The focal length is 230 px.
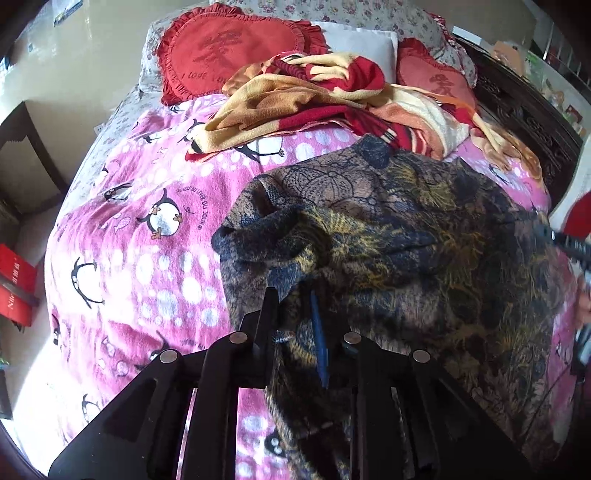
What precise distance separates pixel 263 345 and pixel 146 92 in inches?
30.09

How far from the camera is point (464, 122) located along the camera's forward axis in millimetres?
293

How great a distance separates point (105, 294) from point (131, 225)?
0.070 meters

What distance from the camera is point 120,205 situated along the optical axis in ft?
0.644

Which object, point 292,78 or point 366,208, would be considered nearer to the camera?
point 366,208

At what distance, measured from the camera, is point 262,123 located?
195 mm

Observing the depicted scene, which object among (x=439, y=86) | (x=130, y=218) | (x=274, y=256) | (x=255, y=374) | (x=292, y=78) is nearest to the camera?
(x=255, y=374)

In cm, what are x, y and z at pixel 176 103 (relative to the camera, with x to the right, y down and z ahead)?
(-26.1, -31.2, 39.6)

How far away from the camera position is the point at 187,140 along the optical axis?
0.770ft

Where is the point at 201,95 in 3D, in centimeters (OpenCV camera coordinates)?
(-20.1, -32.2, 39.7)

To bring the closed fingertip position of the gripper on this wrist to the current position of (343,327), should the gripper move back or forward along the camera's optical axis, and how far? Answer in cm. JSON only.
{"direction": "back", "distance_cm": 4.3}

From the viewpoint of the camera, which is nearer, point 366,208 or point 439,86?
point 366,208

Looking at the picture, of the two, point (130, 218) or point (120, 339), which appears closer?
point (120, 339)

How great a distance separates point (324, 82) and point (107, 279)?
1.015 ft

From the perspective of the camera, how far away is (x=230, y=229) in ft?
0.410

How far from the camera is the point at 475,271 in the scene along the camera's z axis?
0.500ft

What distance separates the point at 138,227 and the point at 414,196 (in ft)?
0.819

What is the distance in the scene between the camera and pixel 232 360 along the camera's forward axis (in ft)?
0.227

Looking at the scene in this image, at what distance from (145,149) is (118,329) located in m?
0.266

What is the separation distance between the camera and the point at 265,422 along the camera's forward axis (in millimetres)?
129

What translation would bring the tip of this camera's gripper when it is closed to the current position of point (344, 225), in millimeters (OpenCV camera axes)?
(33, -45, 12)

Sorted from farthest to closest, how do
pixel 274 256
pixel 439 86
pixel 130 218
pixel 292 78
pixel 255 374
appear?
pixel 439 86
pixel 292 78
pixel 130 218
pixel 274 256
pixel 255 374

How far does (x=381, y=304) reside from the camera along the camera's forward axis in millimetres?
142

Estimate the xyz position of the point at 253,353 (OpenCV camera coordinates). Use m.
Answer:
(-0.014, 0.040, 0.074)

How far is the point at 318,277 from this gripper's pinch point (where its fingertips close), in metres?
0.021

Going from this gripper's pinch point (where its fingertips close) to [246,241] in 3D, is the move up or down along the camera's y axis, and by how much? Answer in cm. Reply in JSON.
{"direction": "up", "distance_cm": 3.5}

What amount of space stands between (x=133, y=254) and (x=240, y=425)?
0.524ft
